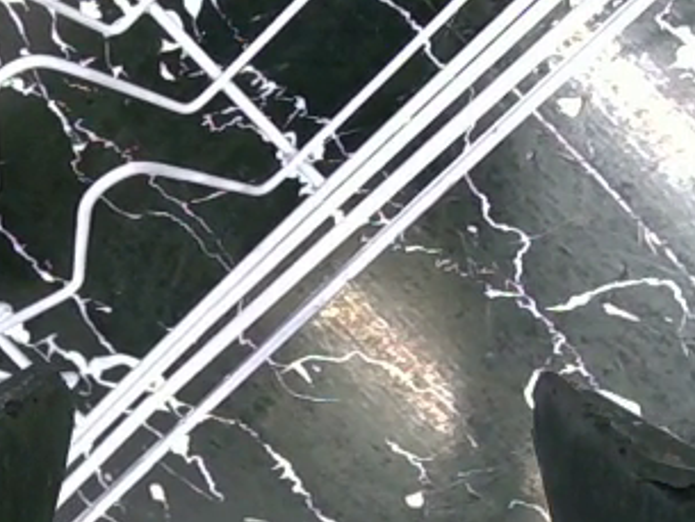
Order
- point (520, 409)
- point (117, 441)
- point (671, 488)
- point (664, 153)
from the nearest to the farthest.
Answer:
point (671, 488) < point (664, 153) < point (520, 409) < point (117, 441)

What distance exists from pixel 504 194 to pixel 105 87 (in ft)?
0.42

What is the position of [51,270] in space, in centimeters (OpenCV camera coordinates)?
(-10.0, 0.3, 29.7)

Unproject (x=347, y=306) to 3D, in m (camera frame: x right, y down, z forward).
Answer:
(0.000, 0.015, 0.286)

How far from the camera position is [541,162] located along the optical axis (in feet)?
0.88

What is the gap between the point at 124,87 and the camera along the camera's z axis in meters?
0.28

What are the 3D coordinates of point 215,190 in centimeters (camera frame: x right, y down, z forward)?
(-4.2, -2.3, 28.3)

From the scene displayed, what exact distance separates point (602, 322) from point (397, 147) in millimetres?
83

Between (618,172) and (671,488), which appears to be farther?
(618,172)

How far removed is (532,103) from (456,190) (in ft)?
0.11

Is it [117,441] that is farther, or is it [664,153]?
[117,441]

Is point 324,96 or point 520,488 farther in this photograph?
point 520,488

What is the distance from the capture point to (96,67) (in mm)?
279

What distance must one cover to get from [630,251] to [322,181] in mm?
96

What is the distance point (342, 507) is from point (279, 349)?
2.34 inches

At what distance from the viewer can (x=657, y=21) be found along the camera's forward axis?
256mm

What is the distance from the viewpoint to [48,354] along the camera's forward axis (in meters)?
0.30

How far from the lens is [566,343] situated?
0.920 feet

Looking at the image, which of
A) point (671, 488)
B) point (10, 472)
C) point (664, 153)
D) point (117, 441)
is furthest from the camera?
point (117, 441)

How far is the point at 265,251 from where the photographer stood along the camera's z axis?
0.29m

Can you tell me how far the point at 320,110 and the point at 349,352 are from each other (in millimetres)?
78

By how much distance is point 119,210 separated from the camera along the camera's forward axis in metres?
0.29

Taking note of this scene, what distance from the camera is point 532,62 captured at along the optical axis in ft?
0.86
